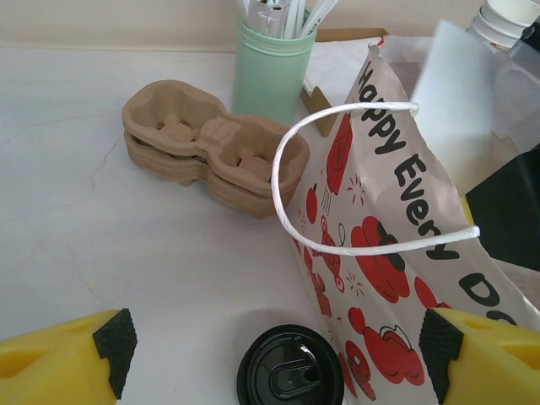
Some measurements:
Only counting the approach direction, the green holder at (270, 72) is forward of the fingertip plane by 39.2 centimetres.
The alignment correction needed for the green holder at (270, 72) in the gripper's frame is 0.5 centimetres to the left and 3.8 centimetres up.
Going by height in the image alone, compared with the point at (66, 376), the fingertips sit higher.
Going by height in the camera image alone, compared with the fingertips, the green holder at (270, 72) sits higher.
